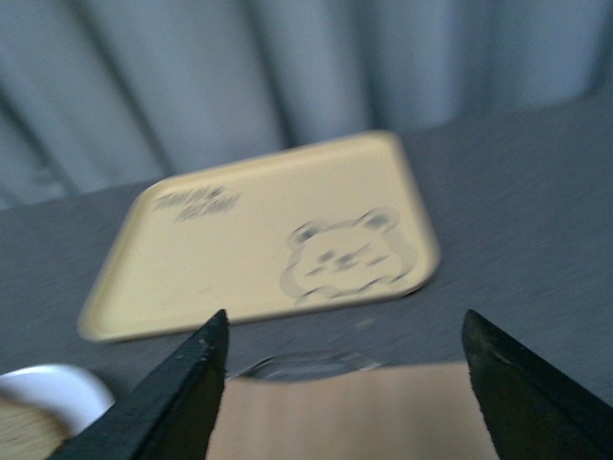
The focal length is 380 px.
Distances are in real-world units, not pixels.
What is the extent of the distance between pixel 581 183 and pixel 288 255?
0.275 meters

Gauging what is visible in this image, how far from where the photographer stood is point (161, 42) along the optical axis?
38.1 centimetres

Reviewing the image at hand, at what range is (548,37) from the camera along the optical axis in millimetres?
400

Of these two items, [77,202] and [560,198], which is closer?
[560,198]

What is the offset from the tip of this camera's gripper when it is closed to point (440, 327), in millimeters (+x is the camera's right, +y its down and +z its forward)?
(88, 44, 174)

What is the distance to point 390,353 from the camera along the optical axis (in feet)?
0.880

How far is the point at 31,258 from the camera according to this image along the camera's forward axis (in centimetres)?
48.7

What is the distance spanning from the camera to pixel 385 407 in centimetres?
22.5

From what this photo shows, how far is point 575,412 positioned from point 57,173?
61.0cm

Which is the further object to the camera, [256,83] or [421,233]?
[256,83]

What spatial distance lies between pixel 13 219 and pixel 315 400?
0.582 meters

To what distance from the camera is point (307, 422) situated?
0.761 ft

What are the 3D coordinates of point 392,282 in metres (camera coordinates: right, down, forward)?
(0.069, 0.038, 0.308)

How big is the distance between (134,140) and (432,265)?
388 mm

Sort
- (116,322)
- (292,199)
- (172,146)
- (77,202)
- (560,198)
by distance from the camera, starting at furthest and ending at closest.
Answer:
(77,202)
(172,146)
(292,199)
(116,322)
(560,198)

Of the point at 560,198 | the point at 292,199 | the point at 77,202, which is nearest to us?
the point at 560,198

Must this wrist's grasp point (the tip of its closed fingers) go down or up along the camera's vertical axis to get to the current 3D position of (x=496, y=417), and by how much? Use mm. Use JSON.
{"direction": "down", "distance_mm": 18}

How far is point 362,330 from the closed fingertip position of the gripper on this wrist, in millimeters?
197

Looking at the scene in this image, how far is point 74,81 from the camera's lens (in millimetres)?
410

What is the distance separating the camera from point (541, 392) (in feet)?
0.233

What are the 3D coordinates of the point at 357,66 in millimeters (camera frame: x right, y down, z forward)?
(58, -192, 434)

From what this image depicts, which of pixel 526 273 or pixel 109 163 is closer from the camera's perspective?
pixel 526 273

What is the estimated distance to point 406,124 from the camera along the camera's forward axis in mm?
489

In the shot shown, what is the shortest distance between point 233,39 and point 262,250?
0.729 feet

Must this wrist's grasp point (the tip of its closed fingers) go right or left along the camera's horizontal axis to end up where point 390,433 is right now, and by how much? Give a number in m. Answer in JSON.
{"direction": "right", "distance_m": 0.039}

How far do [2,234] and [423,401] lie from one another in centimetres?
62.4

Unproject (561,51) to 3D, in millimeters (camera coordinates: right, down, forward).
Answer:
(272, -196, 404)
